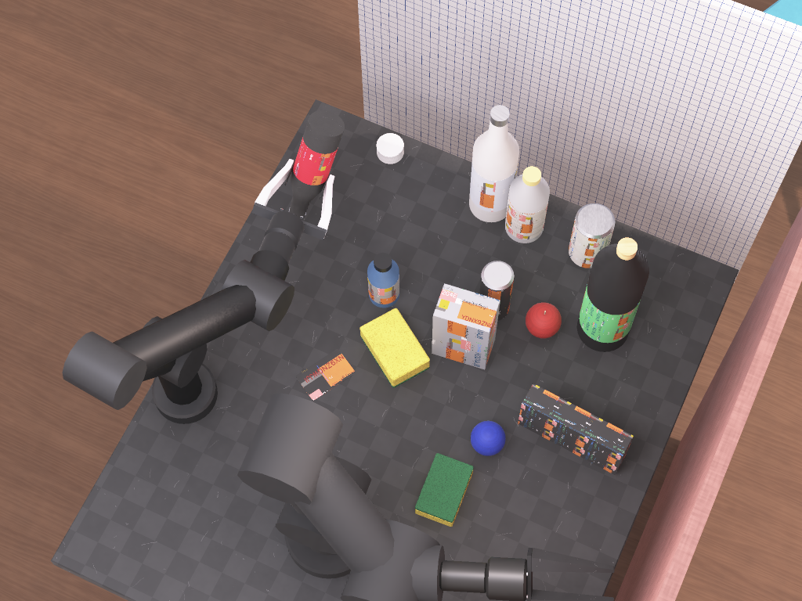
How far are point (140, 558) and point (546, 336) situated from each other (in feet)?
2.459

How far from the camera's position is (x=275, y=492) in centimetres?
198.7

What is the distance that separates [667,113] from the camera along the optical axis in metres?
2.588

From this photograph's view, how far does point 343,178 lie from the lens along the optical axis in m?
2.610

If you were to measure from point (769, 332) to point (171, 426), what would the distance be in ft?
3.353

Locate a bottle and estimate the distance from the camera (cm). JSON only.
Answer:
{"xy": [383, 281], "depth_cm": 242.0}

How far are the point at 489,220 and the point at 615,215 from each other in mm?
500

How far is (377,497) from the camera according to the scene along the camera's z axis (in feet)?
7.781

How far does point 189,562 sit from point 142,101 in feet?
5.538

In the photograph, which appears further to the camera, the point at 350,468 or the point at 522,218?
the point at 522,218

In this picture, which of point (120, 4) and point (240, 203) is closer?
point (240, 203)

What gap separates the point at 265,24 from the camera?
3.805m

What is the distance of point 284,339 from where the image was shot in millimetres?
2485

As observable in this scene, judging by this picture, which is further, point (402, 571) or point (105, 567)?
point (105, 567)

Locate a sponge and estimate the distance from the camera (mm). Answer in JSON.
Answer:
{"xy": [444, 490], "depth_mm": 2343}

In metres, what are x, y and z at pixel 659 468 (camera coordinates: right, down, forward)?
(0.581, 0.377, 3.310)

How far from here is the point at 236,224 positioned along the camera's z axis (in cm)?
356.8

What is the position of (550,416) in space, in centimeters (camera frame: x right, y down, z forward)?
(23.6, 18.3, 232.0)

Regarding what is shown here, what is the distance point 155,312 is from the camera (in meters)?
3.475
